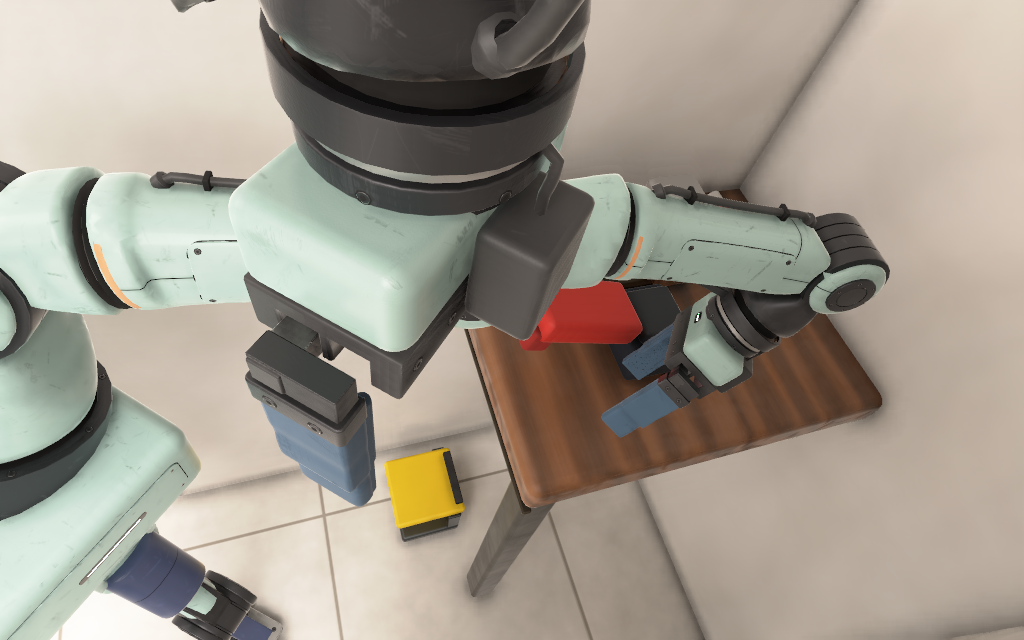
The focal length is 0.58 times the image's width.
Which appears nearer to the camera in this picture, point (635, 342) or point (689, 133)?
point (635, 342)

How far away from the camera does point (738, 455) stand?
3.640ft

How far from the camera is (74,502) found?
1.522 feet

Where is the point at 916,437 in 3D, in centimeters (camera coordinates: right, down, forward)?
(51.0, 14.8, 75.9)

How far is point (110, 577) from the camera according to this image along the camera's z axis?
0.668 meters

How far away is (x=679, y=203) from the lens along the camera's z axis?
0.428m

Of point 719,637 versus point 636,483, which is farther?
point 636,483

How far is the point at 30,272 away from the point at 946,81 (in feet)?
2.771

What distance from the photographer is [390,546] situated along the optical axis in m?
1.332

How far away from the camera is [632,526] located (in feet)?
4.741

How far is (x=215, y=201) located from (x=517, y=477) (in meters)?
0.448

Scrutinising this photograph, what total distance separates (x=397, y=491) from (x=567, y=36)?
128.6 cm

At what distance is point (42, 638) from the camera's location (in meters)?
0.470

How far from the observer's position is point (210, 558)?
4.139 ft

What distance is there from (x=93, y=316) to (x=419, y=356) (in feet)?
2.688

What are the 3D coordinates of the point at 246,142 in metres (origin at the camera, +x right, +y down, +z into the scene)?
(-0.284, -0.190, 0.643)

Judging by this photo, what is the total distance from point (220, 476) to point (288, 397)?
4.307 ft

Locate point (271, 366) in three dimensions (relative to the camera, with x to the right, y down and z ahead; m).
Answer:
(-0.061, 0.012, 0.152)

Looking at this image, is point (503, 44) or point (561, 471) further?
point (561, 471)

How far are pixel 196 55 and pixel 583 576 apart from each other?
1240 mm

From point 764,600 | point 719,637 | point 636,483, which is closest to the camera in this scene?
point 764,600

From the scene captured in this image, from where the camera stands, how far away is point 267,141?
2.133ft

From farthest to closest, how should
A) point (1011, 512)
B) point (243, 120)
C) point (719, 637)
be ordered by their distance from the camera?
1. point (719, 637)
2. point (1011, 512)
3. point (243, 120)
